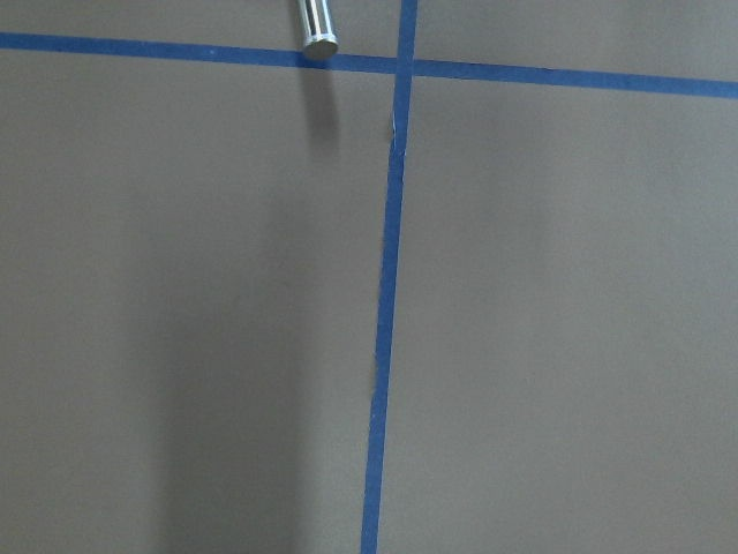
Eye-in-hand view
* **point [102, 79] distance from lens:** 13 in.
* **Euclidean distance point [89, 95] to point [495, 381]:** 12 in.
* **point [574, 278] depth value:** 13 in.
